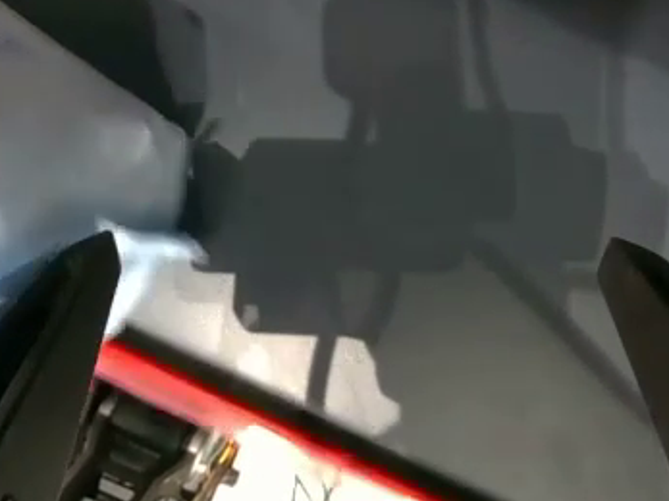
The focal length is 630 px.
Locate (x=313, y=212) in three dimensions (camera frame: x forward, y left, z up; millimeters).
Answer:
(188, 6, 11)

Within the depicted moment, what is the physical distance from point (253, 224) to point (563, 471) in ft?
0.398

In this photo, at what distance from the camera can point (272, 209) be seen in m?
0.189

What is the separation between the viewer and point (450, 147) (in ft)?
0.604

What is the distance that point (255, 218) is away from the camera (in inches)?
7.46

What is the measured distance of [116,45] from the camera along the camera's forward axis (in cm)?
18.4

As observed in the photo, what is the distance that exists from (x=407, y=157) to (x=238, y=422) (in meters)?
0.099

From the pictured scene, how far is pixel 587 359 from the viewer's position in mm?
190

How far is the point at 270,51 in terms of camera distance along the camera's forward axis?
7.22 inches

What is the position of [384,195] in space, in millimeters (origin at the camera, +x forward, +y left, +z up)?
(186, -14, 16)

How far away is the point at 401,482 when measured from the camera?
0.200m

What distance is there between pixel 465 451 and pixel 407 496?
2.4 centimetres

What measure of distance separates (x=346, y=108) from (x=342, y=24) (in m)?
0.024

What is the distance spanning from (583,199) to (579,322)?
0.119ft

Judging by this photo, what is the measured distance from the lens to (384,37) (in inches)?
7.16

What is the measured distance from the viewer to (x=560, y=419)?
192mm

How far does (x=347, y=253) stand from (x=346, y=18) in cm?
6.7

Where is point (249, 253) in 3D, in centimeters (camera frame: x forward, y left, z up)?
(19.1, 2.6, -0.1)
